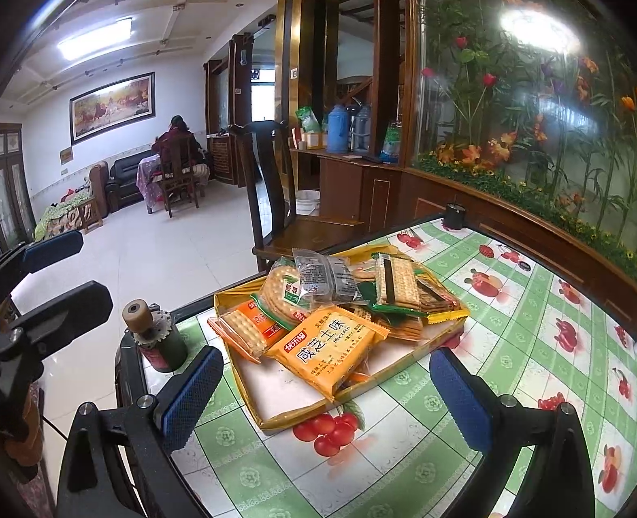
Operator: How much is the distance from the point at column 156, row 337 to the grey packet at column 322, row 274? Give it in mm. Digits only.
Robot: 196
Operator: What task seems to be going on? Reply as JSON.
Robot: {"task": "handling packaged snacks in a tray on a table"}
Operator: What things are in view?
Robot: In view are a tray of snack packets, a patterned tablecloth, a dark bottle, wooden chairs, a framed picture, a sofa, a seated person and a flowery wall panel.
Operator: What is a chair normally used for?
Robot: Sitting on
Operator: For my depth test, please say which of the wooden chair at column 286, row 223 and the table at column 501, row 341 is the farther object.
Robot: wooden chair
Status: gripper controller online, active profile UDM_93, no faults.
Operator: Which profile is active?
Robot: The active profile is UDM_93.
